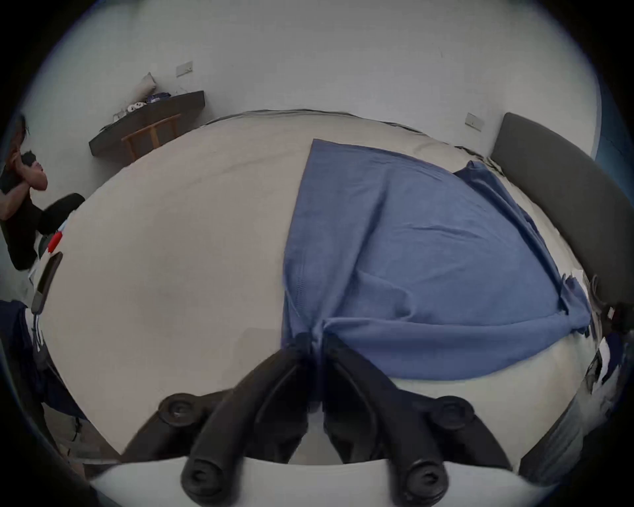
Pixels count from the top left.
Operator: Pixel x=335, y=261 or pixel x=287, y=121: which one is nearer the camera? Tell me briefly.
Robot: Between pixel x=335, y=261 and pixel x=287, y=121, the one closer to the camera is pixel x=335, y=261.
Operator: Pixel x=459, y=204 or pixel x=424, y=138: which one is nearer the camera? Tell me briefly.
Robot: Between pixel x=459, y=204 and pixel x=424, y=138, the one closer to the camera is pixel x=459, y=204.
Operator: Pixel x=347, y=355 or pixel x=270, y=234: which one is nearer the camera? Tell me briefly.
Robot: Between pixel x=347, y=355 and pixel x=270, y=234, the one closer to the camera is pixel x=347, y=355.
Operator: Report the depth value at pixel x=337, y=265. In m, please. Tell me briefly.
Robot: The estimated depth of pixel x=337, y=265 from the camera is 0.164 m.
